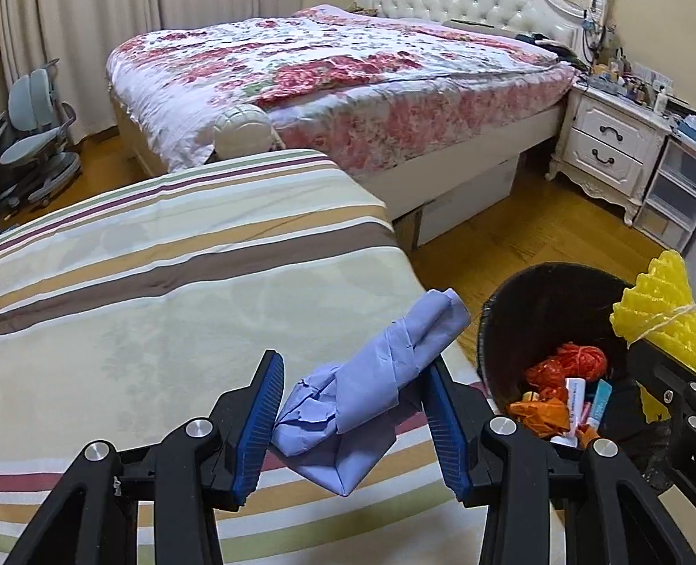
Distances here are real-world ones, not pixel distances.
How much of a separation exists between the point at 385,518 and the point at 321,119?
604 mm

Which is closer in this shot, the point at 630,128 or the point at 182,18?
the point at 630,128

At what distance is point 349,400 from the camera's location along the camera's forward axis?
3.84 inches

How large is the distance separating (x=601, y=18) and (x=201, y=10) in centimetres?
264.7

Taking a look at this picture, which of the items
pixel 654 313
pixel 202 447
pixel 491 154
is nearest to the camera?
pixel 202 447

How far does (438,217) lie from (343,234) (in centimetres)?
97.4

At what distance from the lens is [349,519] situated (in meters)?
0.13

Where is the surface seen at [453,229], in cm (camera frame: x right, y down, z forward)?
(39.3, -19.6, 129.1)

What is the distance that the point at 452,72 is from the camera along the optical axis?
0.79m

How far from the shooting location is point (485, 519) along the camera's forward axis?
0.426ft

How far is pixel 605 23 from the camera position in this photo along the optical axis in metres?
1.14

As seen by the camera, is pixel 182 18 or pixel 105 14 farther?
pixel 182 18

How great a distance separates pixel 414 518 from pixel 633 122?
69.10 inches

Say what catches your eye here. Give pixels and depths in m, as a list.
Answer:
- crumpled blue paper wad (374, 386): 0.098 m
- floral-covered bed (345, 70): 0.653 m
- striped bed (111, 322): 0.205 m
- bin (521, 310): 0.351 m
- white nightstand (609, 140): 1.231 m

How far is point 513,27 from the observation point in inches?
60.14

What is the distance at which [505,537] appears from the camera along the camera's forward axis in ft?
0.15

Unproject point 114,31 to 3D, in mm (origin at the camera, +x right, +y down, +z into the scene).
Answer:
(-1623, -1710, 1627)

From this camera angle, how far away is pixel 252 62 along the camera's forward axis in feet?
2.29
